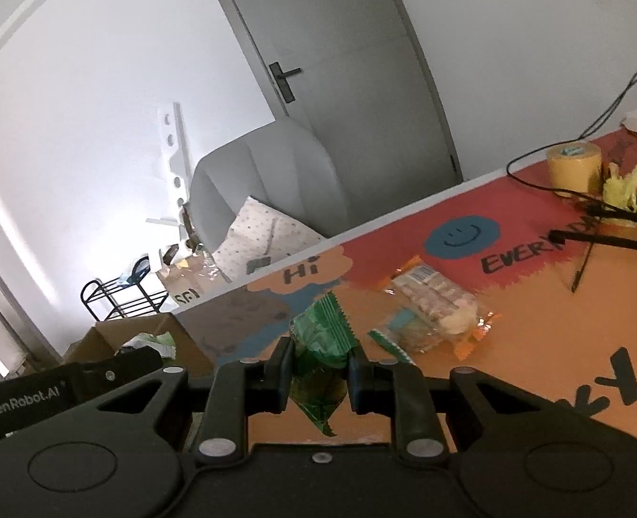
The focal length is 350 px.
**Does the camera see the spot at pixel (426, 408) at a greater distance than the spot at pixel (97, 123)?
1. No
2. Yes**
1.

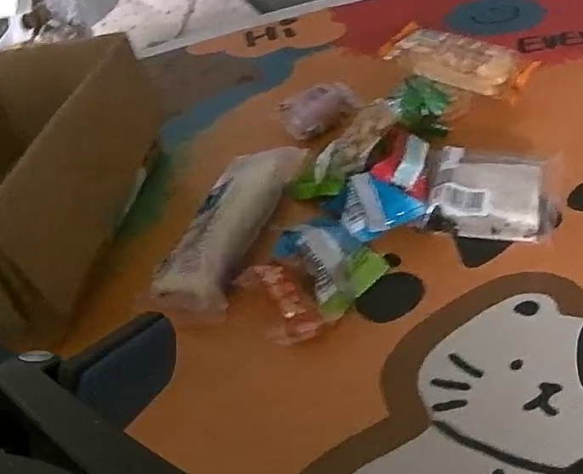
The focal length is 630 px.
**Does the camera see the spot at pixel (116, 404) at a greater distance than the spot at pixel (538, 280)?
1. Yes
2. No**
2.

